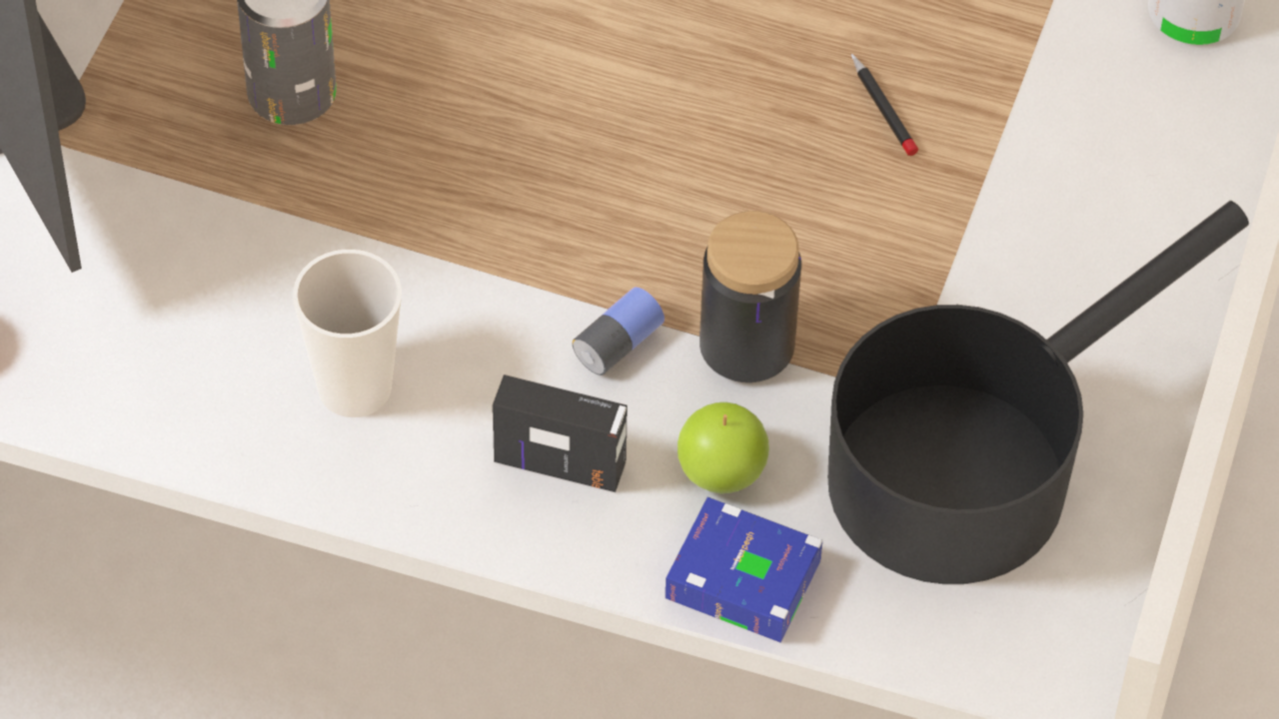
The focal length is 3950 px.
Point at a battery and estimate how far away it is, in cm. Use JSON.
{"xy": [618, 331], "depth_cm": 276.7}
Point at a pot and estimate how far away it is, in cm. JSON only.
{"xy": [974, 424], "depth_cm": 276.0}
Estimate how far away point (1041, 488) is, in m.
2.623
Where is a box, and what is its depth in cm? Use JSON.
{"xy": [560, 432], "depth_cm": 268.6}
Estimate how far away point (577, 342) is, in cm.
277.1
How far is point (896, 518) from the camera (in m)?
2.639
